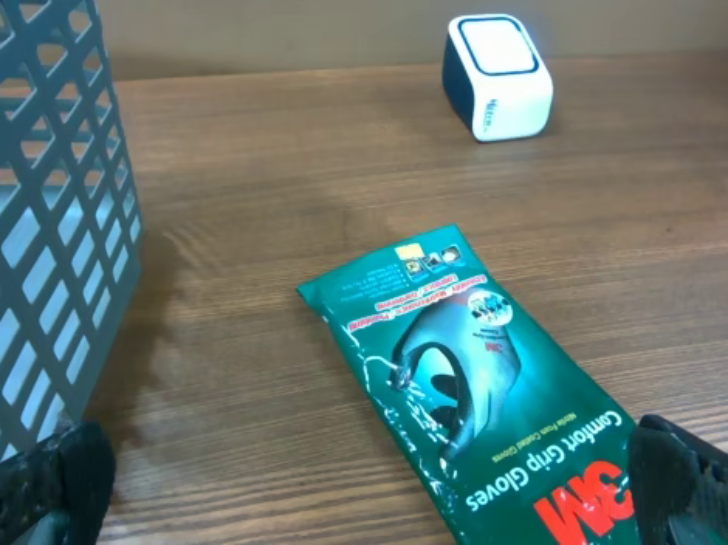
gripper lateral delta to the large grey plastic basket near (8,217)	left 141 mm
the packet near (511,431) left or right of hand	right
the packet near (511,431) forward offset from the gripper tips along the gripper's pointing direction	145 mm
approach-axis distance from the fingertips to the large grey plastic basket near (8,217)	111 mm
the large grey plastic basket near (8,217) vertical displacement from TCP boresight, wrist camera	up 5 mm
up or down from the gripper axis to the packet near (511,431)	down
